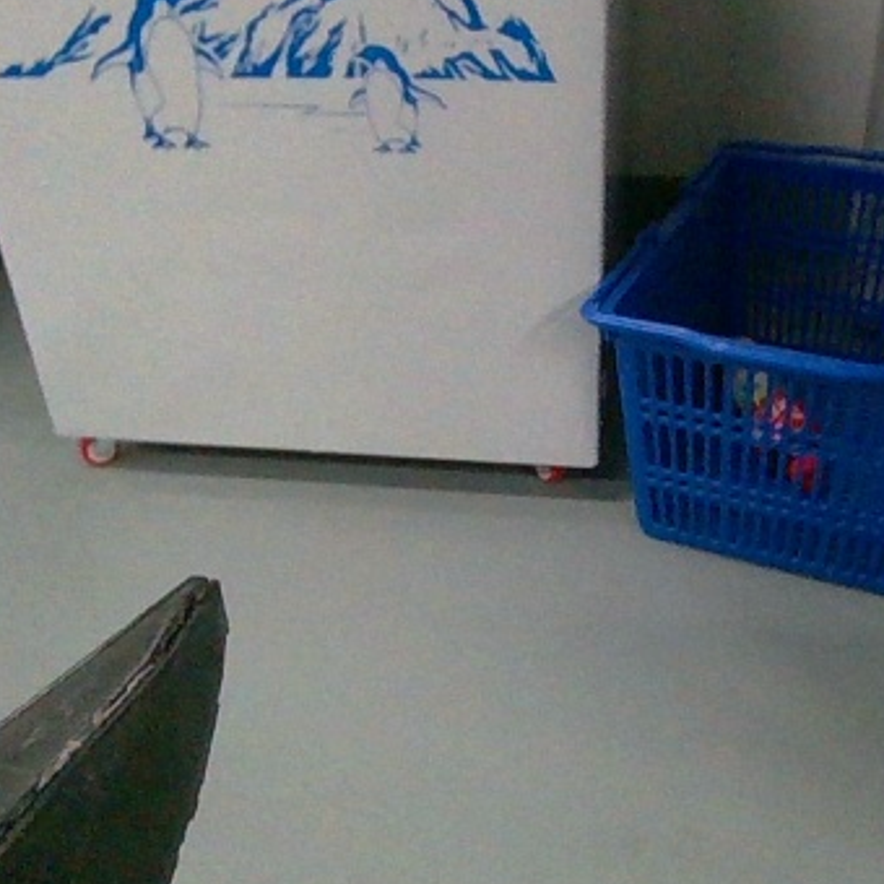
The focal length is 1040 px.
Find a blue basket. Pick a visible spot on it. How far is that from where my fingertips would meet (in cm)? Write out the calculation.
Where the fingertips would meet: at (636, 619), depth ≈ 10.0 cm
Blue basket: at (822, 323), depth ≈ 111.0 cm
Forward = object depth - fingertip depth = 111.0 - 10.0 = 101.0 cm
Right of the fingertips ≈ 27.9 cm
Down from the fingertips ≈ -9.1 cm
Straight-line distance = √(forward² + right² + down²) = √(101.0² + 27.9² + (-9.1)²) = 105.2 cm
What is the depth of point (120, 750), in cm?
8.0
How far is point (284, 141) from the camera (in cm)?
86.3
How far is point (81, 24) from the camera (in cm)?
82.4
